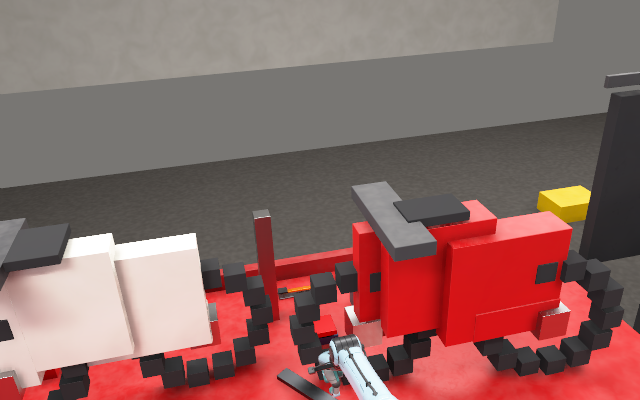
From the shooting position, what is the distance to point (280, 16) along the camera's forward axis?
30.774ft

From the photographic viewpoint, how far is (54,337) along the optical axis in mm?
1586

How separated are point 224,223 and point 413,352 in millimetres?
3121

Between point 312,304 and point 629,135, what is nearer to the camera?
point 312,304

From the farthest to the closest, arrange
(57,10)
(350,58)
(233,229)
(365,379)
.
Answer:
(350,58), (57,10), (233,229), (365,379)

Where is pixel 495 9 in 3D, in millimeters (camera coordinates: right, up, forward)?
(3291, 3572, 10248)

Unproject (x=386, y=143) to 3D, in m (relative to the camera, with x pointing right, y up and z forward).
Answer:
(0.758, 0.644, 6.233)

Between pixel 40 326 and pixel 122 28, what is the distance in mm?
8318

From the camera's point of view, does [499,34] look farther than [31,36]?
Yes

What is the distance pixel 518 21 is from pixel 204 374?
10.377 metres

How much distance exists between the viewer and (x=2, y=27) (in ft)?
27.773

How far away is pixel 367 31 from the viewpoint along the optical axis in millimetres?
9851

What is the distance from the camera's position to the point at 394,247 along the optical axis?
4.663 ft

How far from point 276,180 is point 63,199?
2.046 metres

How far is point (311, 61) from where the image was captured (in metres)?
9.845

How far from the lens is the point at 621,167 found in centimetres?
233.3

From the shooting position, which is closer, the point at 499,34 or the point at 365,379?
the point at 365,379

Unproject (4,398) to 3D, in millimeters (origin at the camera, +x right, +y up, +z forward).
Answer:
(-926, -582, 1604)

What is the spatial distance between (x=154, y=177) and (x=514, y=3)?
7.906m

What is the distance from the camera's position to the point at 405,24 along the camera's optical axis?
996.2cm

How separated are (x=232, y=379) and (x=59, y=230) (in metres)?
0.773

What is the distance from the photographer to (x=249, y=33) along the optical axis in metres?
9.379

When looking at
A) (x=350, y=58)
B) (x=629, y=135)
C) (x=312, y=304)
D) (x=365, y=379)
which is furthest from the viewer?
(x=350, y=58)
